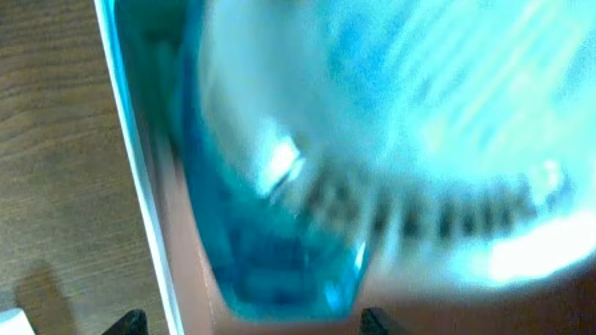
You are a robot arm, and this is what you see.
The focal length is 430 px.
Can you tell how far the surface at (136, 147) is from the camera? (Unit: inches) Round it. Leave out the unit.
4
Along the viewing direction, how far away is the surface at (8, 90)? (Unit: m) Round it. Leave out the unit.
0.18
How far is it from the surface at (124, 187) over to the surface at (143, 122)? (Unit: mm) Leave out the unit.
97
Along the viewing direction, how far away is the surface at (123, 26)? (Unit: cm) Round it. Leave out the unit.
10
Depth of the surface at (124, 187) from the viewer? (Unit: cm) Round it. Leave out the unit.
19
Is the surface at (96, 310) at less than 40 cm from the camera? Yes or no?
Yes
